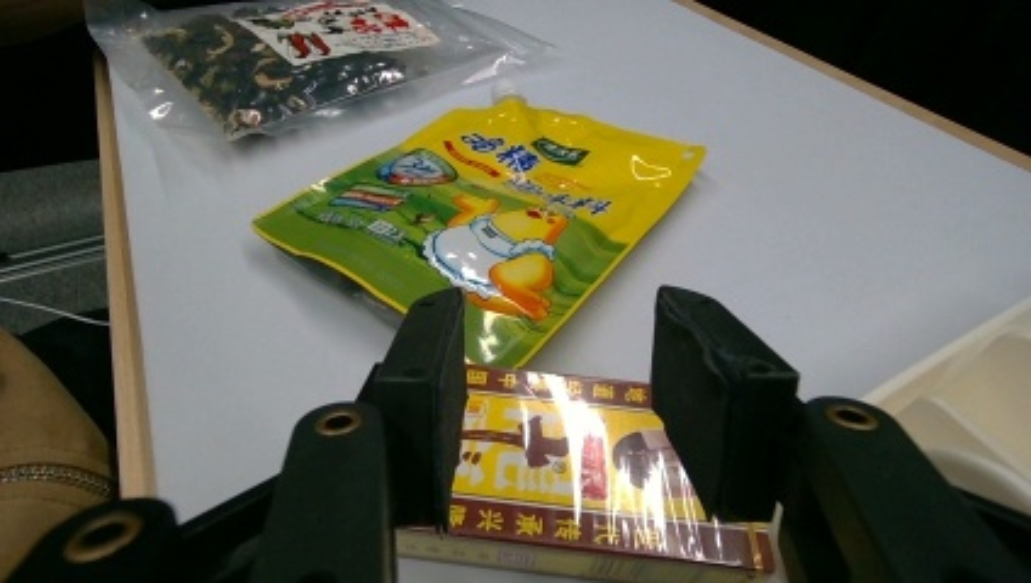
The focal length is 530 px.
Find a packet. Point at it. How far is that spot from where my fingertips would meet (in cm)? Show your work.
Where the fingertips would meet: at (556, 322), depth ≈ 11.2 cm
Packet: at (258, 66), depth ≈ 32.9 cm
Ahead = object depth - fingertip depth = 32.9 - 11.2 = 21.7 cm
Right of the fingertips ≈ -16.9 cm
Down from the fingertips ≈ -14.7 cm
Total distance = √(ahead² + right² + down²) = √(21.7² + (-16.9)² + (-14.7)²) = 31.2 cm
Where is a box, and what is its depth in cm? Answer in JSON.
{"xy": [575, 504], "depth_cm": 15.1}
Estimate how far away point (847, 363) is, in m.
0.22
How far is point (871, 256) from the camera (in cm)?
27.6
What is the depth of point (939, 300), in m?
0.26
